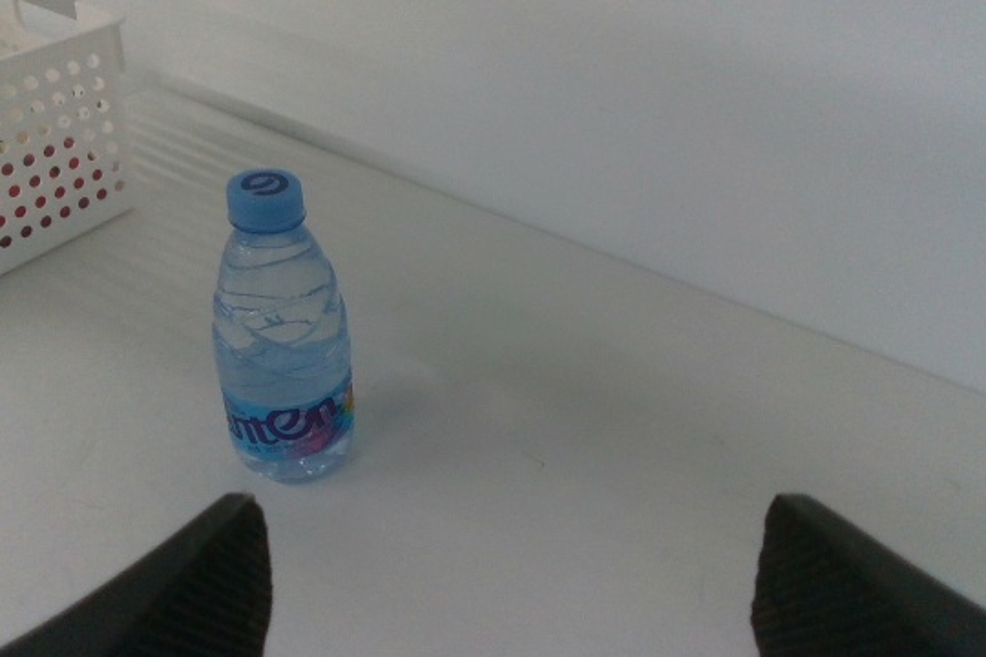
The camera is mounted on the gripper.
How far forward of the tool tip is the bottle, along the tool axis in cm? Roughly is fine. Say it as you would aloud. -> Twenty-five centimetres
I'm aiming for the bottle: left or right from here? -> Left
